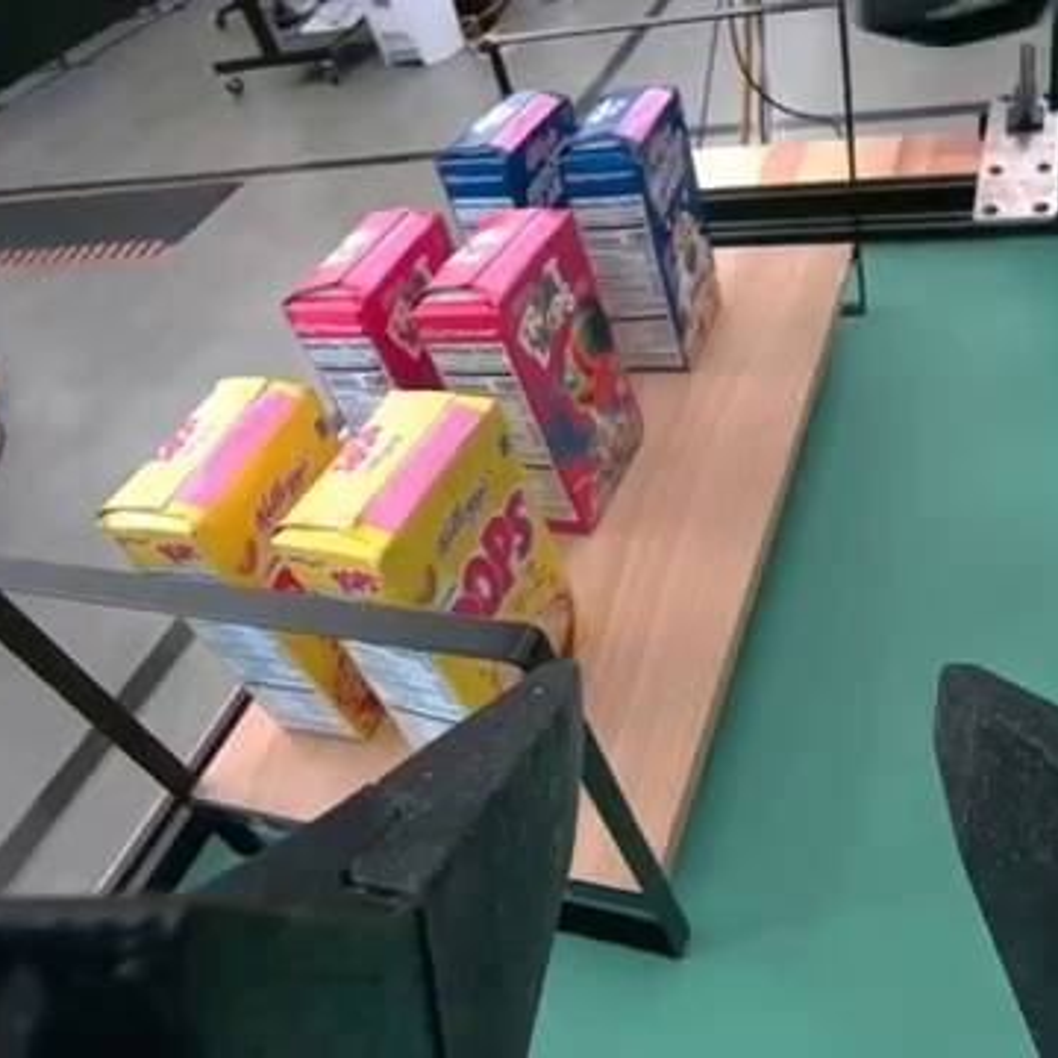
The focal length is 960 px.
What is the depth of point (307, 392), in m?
0.33
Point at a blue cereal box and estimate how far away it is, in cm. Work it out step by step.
Location: (630, 186)
Edge pixels: (611, 92), (669, 368)
Apparent span = sqrt((669 - 611)^2 + (368 - 92)^2) = 282 px
True span ≈ 13.4 cm
Distance from the camera = focal length * true span / apparent span = 960 * 13.4 / 282 = 45.6 cm
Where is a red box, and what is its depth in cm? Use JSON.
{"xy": [512, 321], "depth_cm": 35.8}
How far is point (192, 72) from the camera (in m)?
4.31
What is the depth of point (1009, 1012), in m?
0.30
